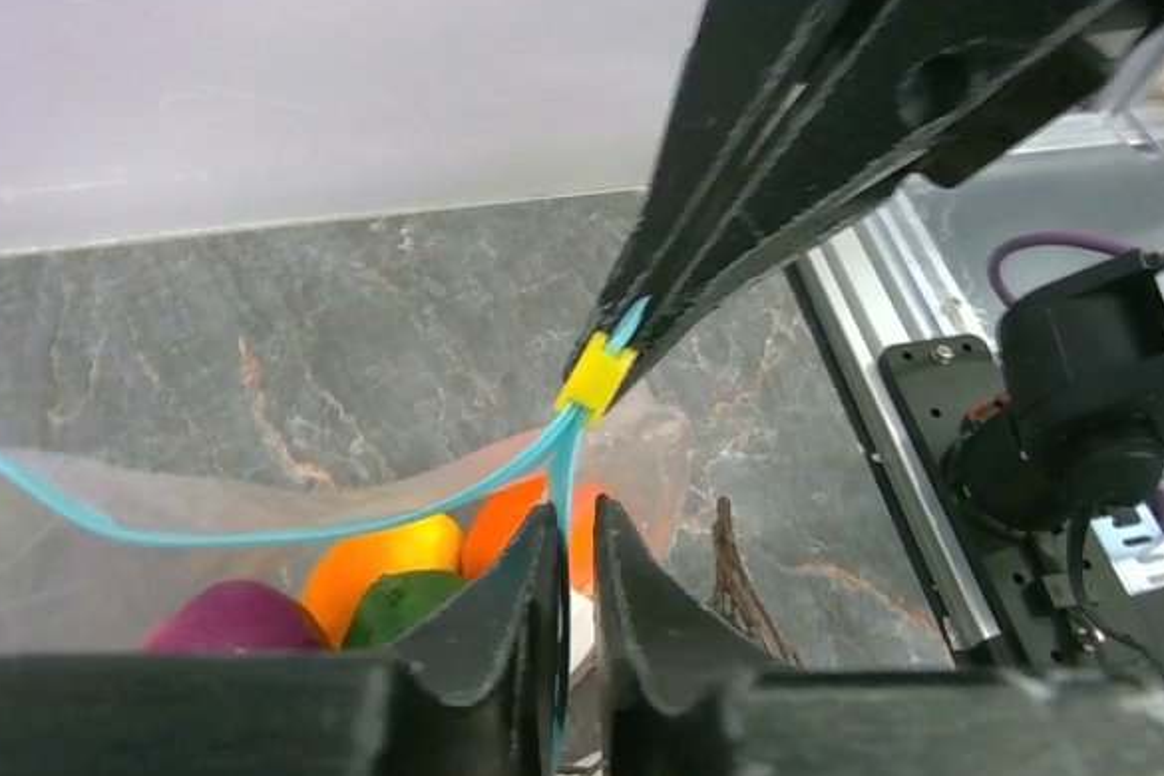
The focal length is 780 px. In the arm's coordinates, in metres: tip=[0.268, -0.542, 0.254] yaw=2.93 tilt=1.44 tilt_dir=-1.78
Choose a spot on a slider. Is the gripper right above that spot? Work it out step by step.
Slider: at (597, 373)
Spot straight below the gripper: (570, 745)
Gap right in the image ≈ 0.003 m
Gap up in the image ≈ 0.013 m
Image right, in the arm's axes = (cos(yaw), sin(yaw)) = (cos(2.93), sin(2.93)) = (-0.978, 0.210)
Image up, in the arm's axes = (-sin(yaw), cos(yaw)) = (-0.210, -0.978)
Move = gap right × image right + gap up × image up = 0.003 × (-0.978, 0.210) + 0.013 × (-0.210, -0.978) = (-0.006, -0.012) m
Goal = tip + move = (0.268, -0.542) + (-0.006, -0.012) = (0.262, -0.554) m
Length of the move = √((-0.006)² + (-0.012)²) = 0.013 m
Lined up (within 0.02 m)? 0.013 < 0.02, so yes
